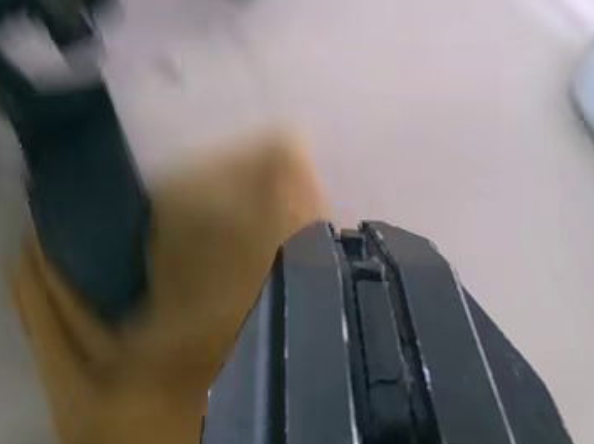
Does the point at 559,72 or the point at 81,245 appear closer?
the point at 81,245

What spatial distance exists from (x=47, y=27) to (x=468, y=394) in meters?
0.138

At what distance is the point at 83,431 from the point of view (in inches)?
6.17

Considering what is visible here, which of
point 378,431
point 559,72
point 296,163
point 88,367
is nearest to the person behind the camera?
point 378,431

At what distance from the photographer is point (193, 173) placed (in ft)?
0.678

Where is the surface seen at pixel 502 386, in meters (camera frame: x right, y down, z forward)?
(0.020, 0.016, 0.066)

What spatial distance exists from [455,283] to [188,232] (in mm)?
118

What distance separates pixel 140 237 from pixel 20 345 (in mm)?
40

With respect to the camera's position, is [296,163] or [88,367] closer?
[88,367]

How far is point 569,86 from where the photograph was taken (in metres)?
0.297

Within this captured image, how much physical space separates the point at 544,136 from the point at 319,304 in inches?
8.98

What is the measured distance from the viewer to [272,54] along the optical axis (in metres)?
0.248

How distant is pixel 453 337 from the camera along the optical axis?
0.227 ft

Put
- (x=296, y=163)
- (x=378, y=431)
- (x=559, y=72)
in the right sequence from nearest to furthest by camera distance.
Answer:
(x=378, y=431) → (x=296, y=163) → (x=559, y=72)

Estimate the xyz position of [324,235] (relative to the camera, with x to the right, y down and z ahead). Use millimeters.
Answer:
(3, 2, 85)

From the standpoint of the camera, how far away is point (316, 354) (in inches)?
2.58

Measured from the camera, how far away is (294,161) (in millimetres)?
215

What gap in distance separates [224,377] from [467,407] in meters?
0.024

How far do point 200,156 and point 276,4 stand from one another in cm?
8.8

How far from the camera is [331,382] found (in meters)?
0.063

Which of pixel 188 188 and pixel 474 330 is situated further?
pixel 188 188

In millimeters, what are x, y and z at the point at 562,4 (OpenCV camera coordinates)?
(138, -113, 335)

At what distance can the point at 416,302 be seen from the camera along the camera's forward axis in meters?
0.072
